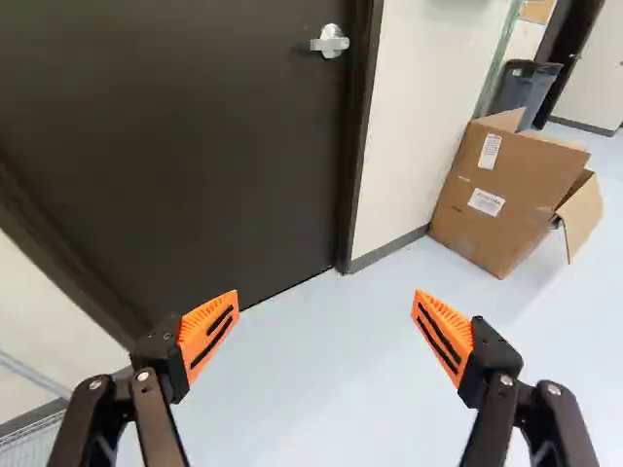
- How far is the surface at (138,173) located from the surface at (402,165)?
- 0.938 m
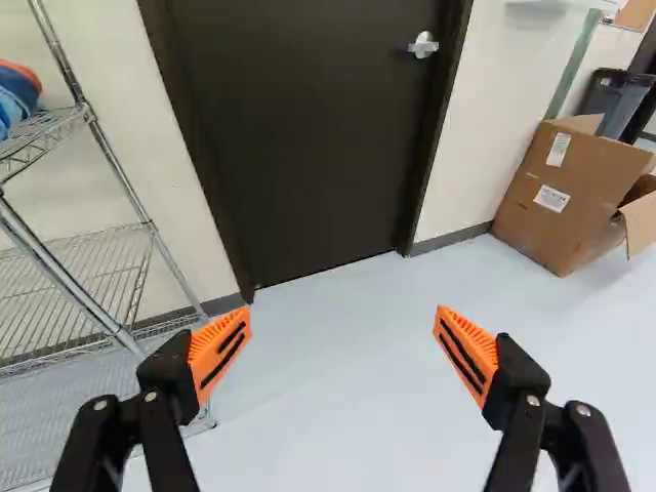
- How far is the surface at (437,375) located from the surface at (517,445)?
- 0.947 m
